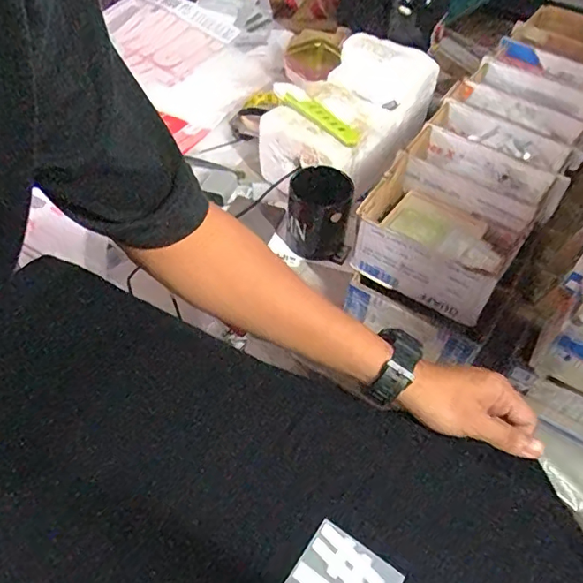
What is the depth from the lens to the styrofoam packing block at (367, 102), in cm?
75.5
